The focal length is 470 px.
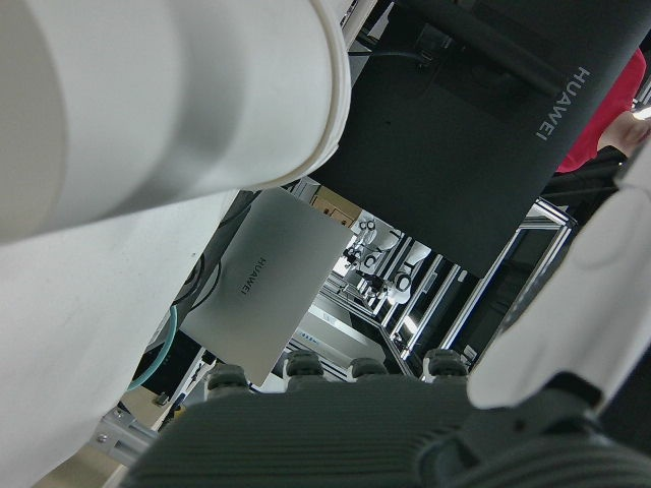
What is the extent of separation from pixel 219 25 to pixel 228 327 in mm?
727

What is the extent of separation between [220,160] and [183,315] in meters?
0.600

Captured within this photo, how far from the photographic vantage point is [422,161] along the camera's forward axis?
68.7cm

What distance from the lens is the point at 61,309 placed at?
24.0 centimetres

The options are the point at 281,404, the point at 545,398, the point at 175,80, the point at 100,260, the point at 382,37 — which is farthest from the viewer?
the point at 382,37

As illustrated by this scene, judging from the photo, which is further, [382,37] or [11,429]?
[382,37]

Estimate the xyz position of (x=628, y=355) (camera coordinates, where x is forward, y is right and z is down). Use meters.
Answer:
(0.075, 0.048, 0.017)

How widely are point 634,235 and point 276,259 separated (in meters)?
0.735

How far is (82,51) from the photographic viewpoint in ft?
0.325

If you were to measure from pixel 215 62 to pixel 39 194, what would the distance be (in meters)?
0.061

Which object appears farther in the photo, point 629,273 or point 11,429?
point 11,429

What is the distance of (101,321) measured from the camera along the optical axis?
0.307m

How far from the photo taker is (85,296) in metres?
0.259

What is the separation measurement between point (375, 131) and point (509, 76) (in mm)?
195

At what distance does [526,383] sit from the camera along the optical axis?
82 millimetres

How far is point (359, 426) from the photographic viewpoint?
9.2 cm

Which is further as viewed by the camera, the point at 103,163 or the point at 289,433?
the point at 103,163

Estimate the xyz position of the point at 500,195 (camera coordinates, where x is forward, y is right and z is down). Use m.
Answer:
(0.682, 0.251, -0.075)

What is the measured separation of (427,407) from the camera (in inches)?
3.79

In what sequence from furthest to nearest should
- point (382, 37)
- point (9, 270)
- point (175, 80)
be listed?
point (382, 37), point (9, 270), point (175, 80)

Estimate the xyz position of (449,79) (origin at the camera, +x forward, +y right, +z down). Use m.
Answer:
(0.661, 0.171, -0.235)

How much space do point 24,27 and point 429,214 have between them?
646 millimetres

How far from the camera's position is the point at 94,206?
0.434ft
